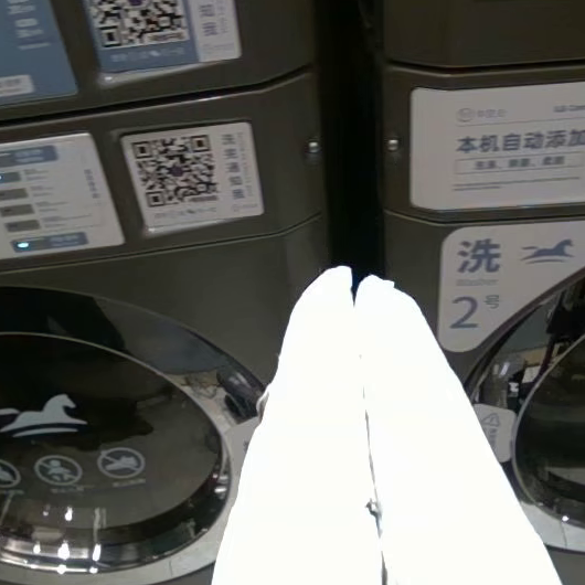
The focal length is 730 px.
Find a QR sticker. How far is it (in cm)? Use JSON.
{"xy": [191, 163], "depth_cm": 57.7}
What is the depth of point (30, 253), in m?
0.620
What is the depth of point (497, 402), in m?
0.785
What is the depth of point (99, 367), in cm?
75.0
